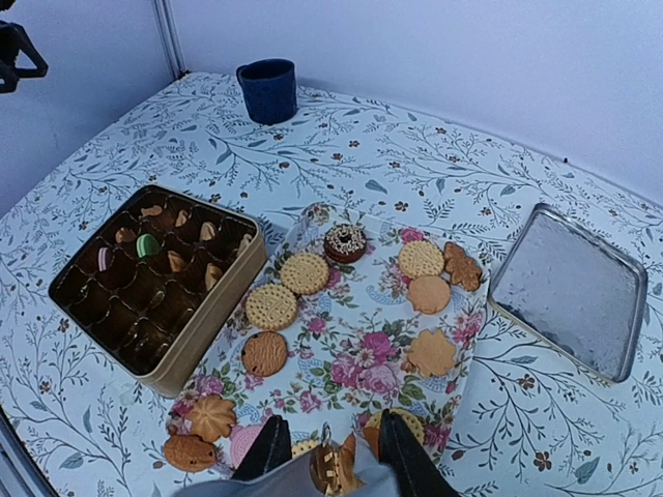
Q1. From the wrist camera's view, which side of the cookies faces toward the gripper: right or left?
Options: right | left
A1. right

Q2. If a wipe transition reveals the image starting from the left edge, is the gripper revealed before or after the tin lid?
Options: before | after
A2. before

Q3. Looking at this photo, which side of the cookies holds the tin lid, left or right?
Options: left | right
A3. right

